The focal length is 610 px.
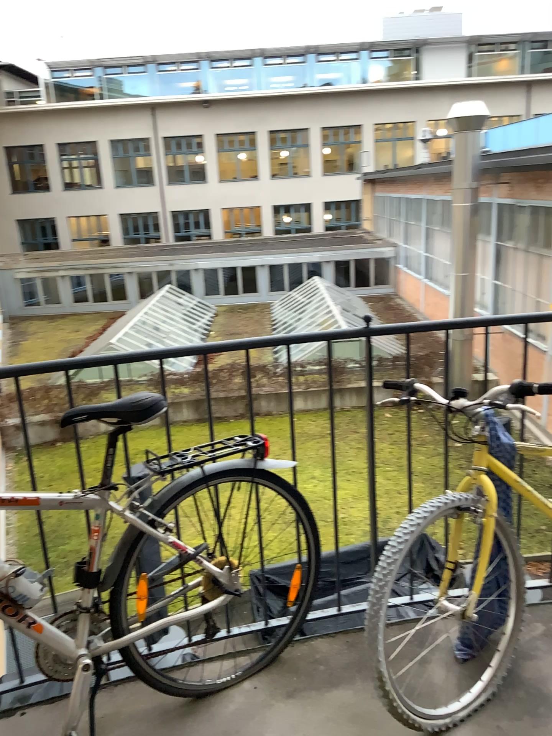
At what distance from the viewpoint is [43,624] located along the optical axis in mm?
1598

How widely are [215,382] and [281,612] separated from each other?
764 millimetres

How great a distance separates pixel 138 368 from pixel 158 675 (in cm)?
92

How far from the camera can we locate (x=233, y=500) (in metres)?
1.90

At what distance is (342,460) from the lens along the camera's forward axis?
199 centimetres

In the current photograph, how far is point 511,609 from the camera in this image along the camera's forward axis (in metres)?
1.87

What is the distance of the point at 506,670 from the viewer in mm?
1840

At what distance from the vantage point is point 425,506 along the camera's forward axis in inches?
67.0

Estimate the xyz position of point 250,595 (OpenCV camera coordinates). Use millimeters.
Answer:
(-78, 742, 1927)

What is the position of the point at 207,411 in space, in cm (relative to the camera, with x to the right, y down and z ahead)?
(-20, 15, 183)

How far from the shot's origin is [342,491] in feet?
6.59

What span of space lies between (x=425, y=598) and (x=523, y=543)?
359 millimetres

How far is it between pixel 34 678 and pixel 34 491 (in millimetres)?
532

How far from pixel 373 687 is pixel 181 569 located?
0.63 m

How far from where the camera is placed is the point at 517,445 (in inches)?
72.0

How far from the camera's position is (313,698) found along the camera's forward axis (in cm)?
176

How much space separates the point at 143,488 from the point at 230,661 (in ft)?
2.23

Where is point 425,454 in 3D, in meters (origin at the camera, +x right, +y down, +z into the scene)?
(0.50, 0.32, 2.04)
